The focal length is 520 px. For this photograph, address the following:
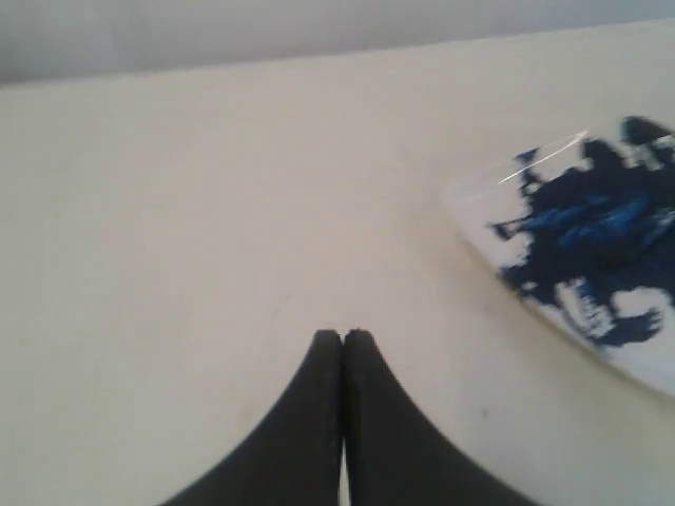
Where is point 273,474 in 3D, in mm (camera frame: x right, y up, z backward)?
(-8, -30, -65)

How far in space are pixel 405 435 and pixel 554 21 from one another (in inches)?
30.51

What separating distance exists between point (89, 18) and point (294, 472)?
27.58 inches

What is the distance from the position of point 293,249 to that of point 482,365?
0.160 meters

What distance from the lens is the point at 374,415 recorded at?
81 mm

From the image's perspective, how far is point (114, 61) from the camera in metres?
0.672

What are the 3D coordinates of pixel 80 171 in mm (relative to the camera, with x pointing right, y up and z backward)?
(-239, 55, -489)

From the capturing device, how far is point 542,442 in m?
0.273

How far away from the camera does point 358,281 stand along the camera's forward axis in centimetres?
36.6

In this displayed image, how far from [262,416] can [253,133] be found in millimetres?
320

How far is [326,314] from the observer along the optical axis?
0.344 metres

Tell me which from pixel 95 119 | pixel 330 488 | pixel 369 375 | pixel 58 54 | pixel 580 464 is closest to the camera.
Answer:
pixel 330 488

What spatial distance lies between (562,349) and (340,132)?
30.3 centimetres

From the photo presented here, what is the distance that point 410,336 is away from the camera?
32.7cm

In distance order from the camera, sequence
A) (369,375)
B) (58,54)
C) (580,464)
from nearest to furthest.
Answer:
(369,375)
(580,464)
(58,54)

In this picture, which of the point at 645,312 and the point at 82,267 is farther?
the point at 82,267

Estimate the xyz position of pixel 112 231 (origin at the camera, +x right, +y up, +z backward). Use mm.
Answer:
(-179, -1, -419)

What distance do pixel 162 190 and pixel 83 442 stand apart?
0.233 meters

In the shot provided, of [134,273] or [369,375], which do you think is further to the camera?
[134,273]

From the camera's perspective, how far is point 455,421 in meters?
0.284

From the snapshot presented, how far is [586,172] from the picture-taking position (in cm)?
44.2

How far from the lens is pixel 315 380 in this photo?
0.092 meters

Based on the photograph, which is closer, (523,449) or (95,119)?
(523,449)
